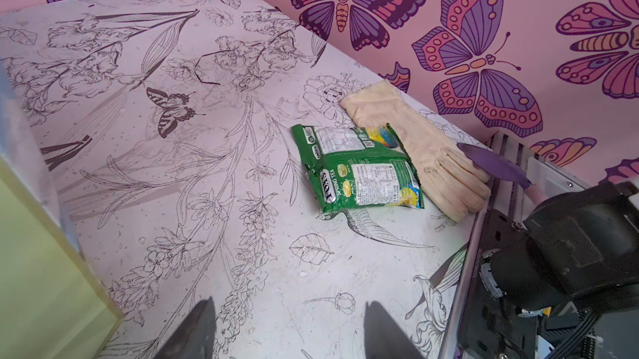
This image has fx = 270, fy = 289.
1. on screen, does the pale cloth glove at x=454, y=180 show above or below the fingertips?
Above
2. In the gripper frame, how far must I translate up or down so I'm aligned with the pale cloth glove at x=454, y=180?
12.0 centimeters down
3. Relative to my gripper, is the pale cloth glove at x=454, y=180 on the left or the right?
Right
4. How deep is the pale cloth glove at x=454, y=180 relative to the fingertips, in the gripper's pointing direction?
28.8 centimeters
